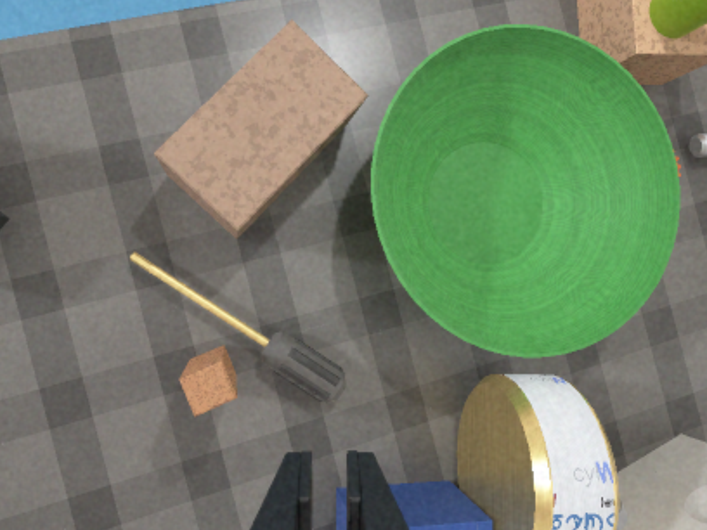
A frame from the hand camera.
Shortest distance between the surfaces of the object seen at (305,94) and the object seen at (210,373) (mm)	50
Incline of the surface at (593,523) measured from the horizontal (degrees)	8
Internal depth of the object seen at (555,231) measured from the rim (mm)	48
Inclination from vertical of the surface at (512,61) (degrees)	36
